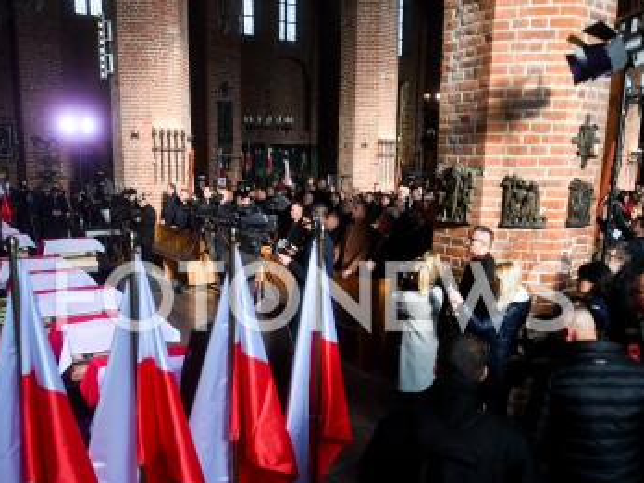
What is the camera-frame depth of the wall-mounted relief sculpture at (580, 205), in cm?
499.2
